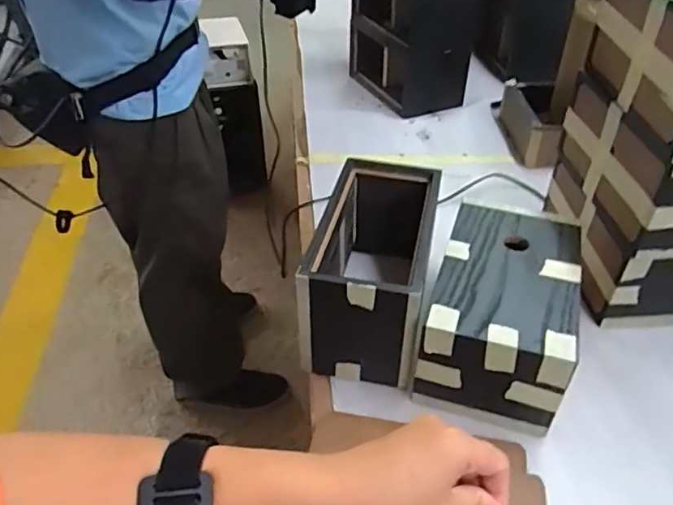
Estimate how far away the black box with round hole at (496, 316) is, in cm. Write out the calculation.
Edge pixels: (537, 215), (481, 413)
Physical size ~ 21.1 cm
Apparent size = sqrt((537 - 481)**2 + (413 - 215)**2) = 206 px
Focal length ~ 570 px
Distance = focal length * physical size / apparent size = 570 * 21.1 / 206 = 58.4 cm
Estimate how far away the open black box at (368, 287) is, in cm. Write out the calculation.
Edge pixels: (378, 161), (345, 379)
Physical size ~ 23.8 cm
Apparent size = sqrt((378 - 345)**2 + (379 - 161)**2) = 220 px
Distance = focal length * physical size / apparent size = 570 * 23.8 / 220 = 61.7 cm
